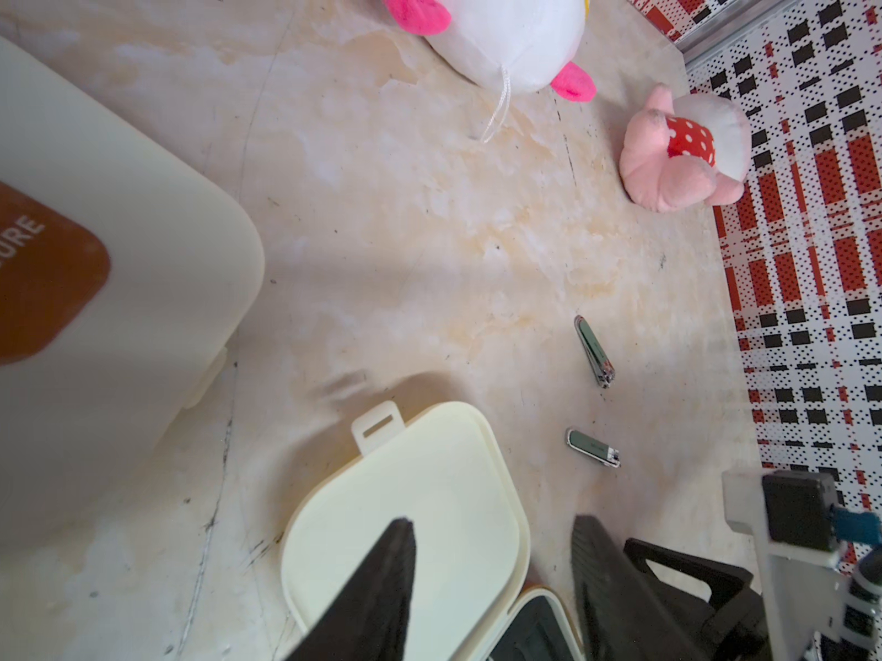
If the gripper sweeps from the far right of the camera view to the far left, does it pass the pink plush toy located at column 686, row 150 before or after passing its current position? Answer in JSON. -> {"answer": "before"}
Which direction, right or left as seen in the image, should the lid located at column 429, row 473 be nudged to get it closer to the pink plush toy? Answer in JSON. -> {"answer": "right"}
Which is nearer to bumping into the top border of the picture: the lid or the pink plush toy? Answer in JSON. -> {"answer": "the pink plush toy"}
If pixels are streamed from the bottom row upward, does the lid arrive before the pink plush toy? Answer in JSON. -> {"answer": "yes"}
